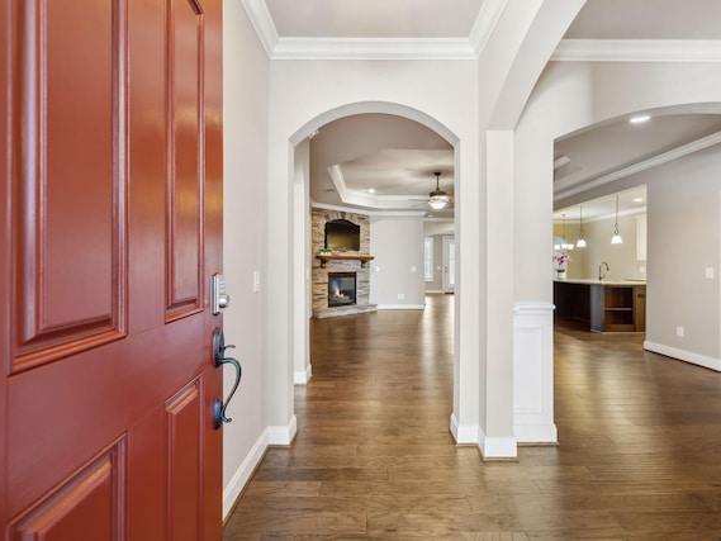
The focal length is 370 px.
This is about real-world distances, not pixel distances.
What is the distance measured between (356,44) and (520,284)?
1963 millimetres

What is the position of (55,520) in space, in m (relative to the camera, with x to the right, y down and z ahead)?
(-0.41, 0.34, 0.52)

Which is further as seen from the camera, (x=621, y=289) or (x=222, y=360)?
(x=621, y=289)

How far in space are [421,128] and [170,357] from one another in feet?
10.9

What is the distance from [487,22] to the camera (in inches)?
85.0

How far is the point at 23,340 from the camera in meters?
0.48

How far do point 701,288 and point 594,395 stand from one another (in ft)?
7.84

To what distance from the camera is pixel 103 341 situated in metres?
0.63

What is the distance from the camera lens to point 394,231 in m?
9.98

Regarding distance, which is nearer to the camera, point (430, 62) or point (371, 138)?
point (430, 62)

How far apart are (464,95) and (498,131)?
1.30ft

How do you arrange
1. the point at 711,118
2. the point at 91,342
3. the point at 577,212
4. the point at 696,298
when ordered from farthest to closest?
1. the point at 577,212
2. the point at 696,298
3. the point at 711,118
4. the point at 91,342

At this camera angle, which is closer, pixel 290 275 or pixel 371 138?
pixel 290 275

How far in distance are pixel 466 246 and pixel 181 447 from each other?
2050 mm

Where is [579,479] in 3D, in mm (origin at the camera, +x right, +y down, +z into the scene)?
(1259, 1198, 2079)

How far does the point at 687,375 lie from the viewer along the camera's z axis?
396 cm

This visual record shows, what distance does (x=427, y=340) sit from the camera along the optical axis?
5.82 metres

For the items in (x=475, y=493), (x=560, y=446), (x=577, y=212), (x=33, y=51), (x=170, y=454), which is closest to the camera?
(x=33, y=51)

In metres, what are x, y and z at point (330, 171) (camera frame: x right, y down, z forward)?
(-0.44, -1.46, 5.54)

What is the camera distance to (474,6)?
83.4 inches

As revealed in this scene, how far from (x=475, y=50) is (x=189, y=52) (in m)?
2.10

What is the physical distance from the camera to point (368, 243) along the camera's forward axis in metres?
9.67

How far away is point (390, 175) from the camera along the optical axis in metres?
6.68
